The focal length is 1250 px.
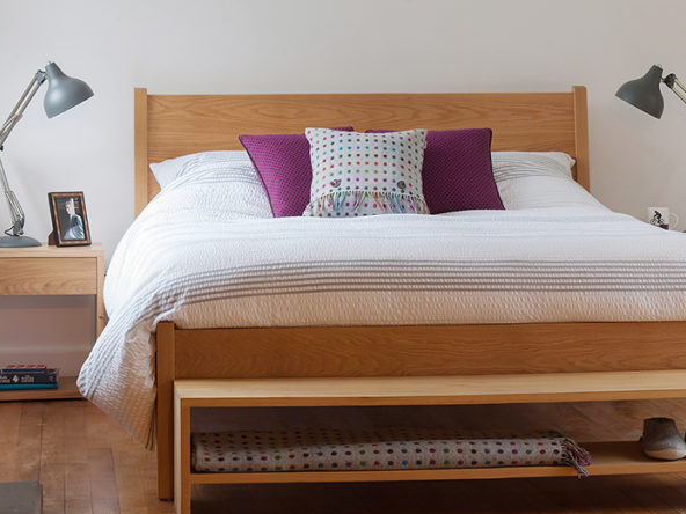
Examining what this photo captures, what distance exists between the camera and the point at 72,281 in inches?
169

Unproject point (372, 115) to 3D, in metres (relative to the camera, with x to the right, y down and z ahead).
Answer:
(0.11, -0.54, 4.74)

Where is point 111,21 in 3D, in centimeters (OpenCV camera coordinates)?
(-86, -88, 464)

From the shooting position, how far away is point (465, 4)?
16.0ft

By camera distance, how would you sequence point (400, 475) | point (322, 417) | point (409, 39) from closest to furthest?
point (400, 475) < point (322, 417) < point (409, 39)

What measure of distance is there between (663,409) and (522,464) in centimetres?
137

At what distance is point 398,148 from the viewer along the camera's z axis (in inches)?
164

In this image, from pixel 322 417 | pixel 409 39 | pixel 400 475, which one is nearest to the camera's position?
pixel 400 475

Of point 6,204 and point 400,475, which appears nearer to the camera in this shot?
point 400,475

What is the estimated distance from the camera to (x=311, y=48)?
4.80m

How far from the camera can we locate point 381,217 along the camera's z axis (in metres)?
3.78

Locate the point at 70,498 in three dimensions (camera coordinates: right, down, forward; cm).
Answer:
(-68, 60, 310)

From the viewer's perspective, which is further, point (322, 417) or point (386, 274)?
point (322, 417)

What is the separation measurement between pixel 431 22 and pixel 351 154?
998 mm

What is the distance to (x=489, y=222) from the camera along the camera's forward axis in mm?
3670

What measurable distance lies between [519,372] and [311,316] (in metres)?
0.54

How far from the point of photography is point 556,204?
167 inches

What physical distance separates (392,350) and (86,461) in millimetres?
993

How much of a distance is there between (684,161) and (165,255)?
104 inches

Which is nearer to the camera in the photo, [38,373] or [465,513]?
[465,513]

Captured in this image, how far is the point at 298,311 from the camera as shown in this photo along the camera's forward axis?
3.01 metres

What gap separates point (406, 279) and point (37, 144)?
6.87ft

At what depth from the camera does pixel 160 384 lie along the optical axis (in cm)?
299
